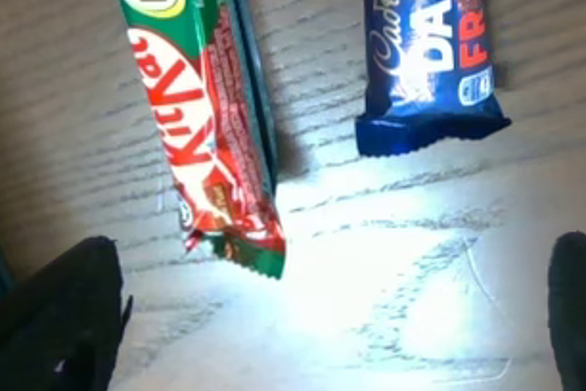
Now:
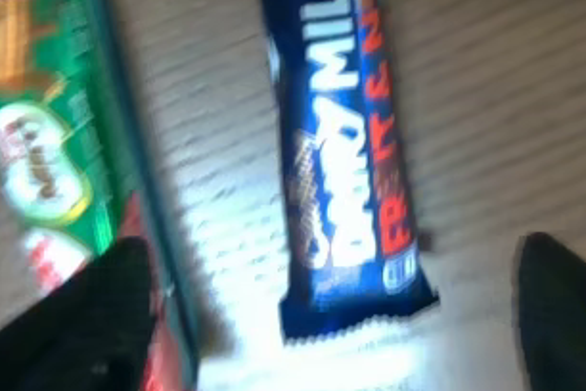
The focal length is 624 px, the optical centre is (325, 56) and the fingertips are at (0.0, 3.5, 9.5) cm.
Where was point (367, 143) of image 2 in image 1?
out of view
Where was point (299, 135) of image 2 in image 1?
out of view
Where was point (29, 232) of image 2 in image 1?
[132, 28]
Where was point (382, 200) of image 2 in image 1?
[462, 13]
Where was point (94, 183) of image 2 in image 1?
out of view
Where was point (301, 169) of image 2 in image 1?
out of view
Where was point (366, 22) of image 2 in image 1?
out of view
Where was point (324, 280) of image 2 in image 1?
[401, 93]
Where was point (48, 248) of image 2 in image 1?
[150, 44]
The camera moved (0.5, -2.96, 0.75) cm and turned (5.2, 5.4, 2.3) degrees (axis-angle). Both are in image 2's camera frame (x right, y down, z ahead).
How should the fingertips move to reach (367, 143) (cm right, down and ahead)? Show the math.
Match in image 1: out of view, so can't triangulate
Estimated depth ≈ 13.4 cm
Right of the camera = (x − centre x) × depth / focal length = (367 − 325) × 13.4 / 624 = 0.9 cm
Down from the camera = (y − centre y) × depth / focal length = (143 − 56) × 13.4 / 624 = 1.9 cm
From the fingertips = (right, down, depth) − fingertips = (0.9, 1.9, 13.4) − (0.0, 3.5, 9.5) = (0.9, -1.6, 3.9) cm
Between the fingers? no
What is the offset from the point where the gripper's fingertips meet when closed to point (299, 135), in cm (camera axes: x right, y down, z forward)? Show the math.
Match in image 1: out of view, so can't triangulate
Estimated depth ≈ 13.5 cm
Right of the camera = (x − centre x) × depth / focal length = (299 − 325) × 13.5 / 624 = -0.6 cm
Down from the camera = (y − centre y) × depth / focal length = (135 − 56) × 13.5 / 624 = 1.7 cm
From the fingertips = (right, down, depth) − fingertips = (-0.6, 1.7, 13.5) − (0.0, 3.5, 9.5) = (-0.6, -1.8, 4.0) cm
Between the fingers? no
